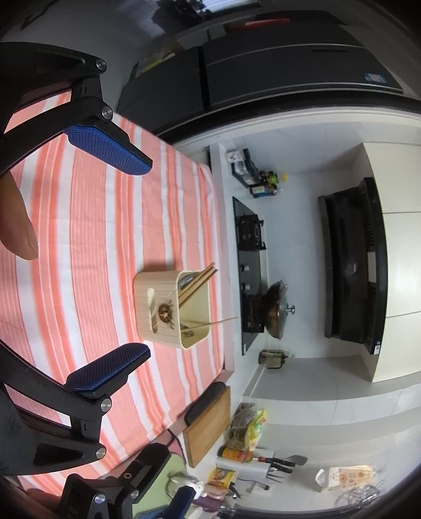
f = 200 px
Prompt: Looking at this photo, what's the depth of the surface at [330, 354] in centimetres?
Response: 106.9cm.

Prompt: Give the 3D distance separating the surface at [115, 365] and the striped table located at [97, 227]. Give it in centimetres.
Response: 33.7cm.

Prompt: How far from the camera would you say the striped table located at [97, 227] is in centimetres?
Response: 34.6cm.

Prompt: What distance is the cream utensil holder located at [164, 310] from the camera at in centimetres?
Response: 37.5cm.

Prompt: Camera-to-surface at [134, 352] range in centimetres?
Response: 9.3cm.

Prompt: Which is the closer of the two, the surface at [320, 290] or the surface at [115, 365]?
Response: The surface at [115, 365].

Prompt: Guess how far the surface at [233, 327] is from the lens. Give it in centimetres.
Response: 78.9cm.

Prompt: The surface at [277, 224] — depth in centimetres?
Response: 125.7cm.

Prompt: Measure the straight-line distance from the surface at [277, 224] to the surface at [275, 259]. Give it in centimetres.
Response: 22.7cm.

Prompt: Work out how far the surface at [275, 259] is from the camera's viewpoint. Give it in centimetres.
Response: 127.3cm.

